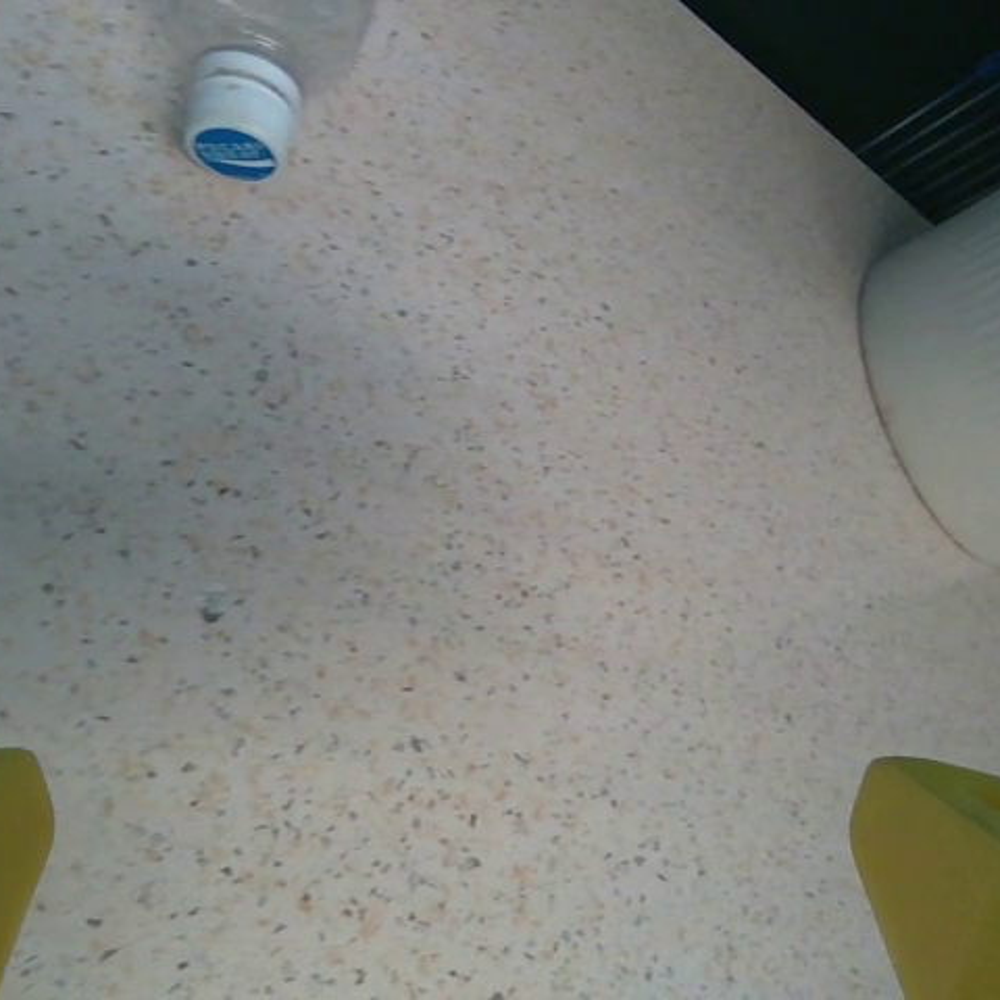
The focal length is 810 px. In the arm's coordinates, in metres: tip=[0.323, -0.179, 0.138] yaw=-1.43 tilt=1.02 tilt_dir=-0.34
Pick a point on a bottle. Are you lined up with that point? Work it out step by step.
Bottle: at (263, 53)
Going straight down, the gripper lands at: (125, 805)
Offset right in the image ~ -0.003 m
Offset up in the image ~ 0.201 m
Image right, in the arm's axes = (cos(yaw), sin(yaw)) = (cos(-1.43), sin(-1.43)) = (0.140, -0.990)
Image up, in the arm's axes = (-sin(yaw), cos(yaw)) = (0.990, 0.140)
Move = offset right * image right + offset up * image up = -0.003 * (0.140, -0.990) + 0.201 * (0.990, 0.140) = (0.199, 0.031) m
New position = tip + move = (0.323, -0.179) + (0.199, 0.031) = (0.522, -0.148) m
Distance to move = sqrt(0.199**2 + 0.031**2) = 0.201 m
Lined up (within 0.02 m)? 0.201 >= 0.02, so no
